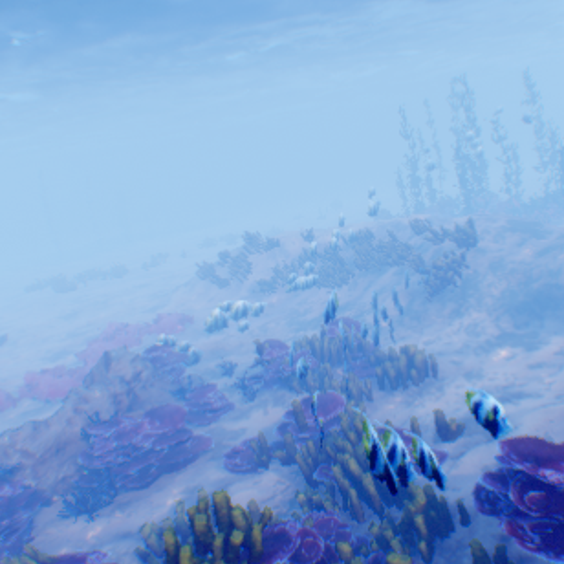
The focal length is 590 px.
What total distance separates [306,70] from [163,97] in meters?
12.7

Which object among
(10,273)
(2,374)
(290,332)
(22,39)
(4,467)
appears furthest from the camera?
(10,273)

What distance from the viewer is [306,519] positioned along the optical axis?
7482 millimetres

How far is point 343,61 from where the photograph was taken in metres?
48.6

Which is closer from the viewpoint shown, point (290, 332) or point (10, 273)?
point (290, 332)

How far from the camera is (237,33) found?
106ft

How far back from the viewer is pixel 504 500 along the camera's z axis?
5.77 metres

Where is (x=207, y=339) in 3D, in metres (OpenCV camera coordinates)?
(-2.39, 1.88, 20.00)

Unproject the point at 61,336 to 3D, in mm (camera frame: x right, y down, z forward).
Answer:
(-9038, 2174, 25339)

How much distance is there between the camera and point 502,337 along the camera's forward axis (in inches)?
565

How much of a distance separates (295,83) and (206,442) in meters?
50.8

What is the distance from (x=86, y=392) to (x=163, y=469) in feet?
7.78

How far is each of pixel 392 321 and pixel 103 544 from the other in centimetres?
1037

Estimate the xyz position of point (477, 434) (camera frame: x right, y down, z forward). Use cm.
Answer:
(309, 238, 910)

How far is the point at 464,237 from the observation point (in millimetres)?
18705

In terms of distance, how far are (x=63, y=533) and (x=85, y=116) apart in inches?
1962

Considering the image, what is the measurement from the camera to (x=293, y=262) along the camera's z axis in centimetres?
2365

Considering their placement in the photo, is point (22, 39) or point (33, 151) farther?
point (33, 151)

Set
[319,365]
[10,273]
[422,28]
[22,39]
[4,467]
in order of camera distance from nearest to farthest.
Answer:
1. [4,467]
2. [319,365]
3. [22,39]
4. [422,28]
5. [10,273]

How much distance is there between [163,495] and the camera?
10660mm

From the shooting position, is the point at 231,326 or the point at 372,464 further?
the point at 231,326

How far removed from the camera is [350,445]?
855 centimetres

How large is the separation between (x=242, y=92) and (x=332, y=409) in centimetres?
5089
